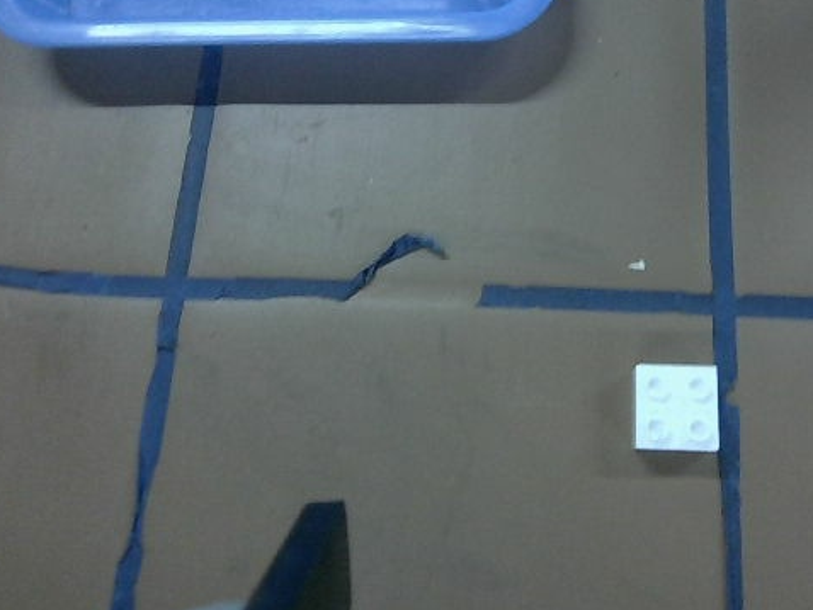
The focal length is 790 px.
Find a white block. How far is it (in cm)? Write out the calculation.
Position in the image: (676, 393)
Edge pixels: (676, 364), (676, 451)
Apparent size = 451 - 364 = 87 px
Actual size: about 3.2 cm
Distance = focal length * actual size / apparent size = 790 * 3.2 / 87 = 29.1 cm
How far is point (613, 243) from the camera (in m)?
0.34
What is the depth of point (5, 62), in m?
0.38
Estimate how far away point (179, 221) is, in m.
0.35
